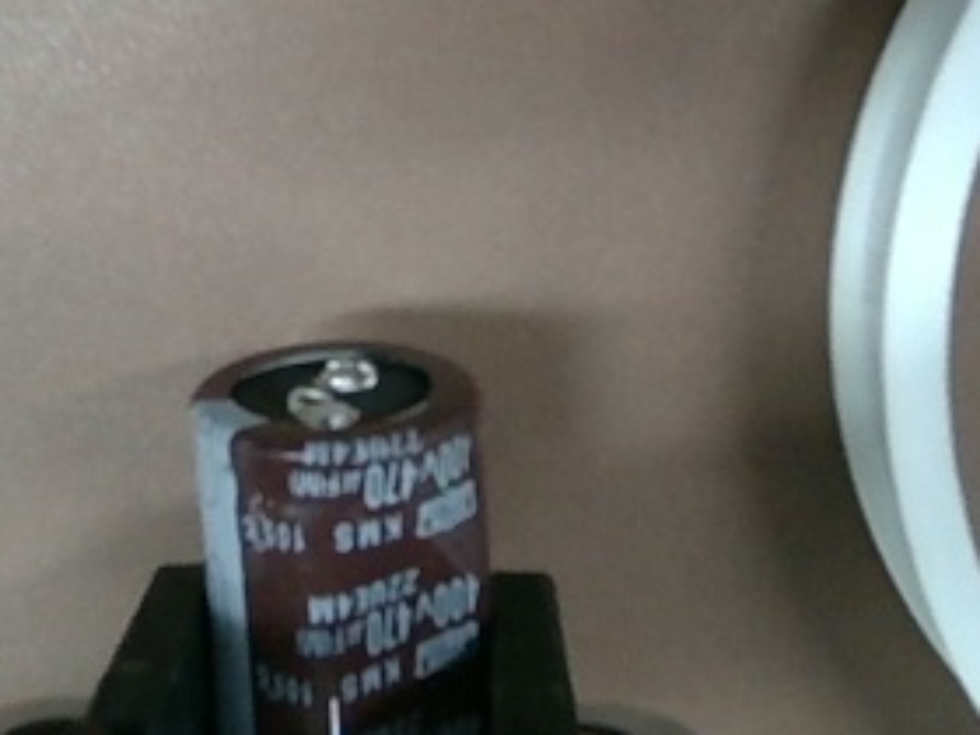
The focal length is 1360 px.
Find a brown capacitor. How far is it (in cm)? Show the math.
Position in the image: (344, 537)
Edges: (216, 667), (481, 650)
Apparent span = √((481 − 216)² + (667 − 650)²) = 266 px
True span ≈ 2.7 cm
Depth = focal length × true span ÷ apparent span = 1360 × 2.7 ÷ 266 = 13.8 cm
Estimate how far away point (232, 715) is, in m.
0.140
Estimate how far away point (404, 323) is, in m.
0.174
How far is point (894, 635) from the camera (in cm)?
17.6
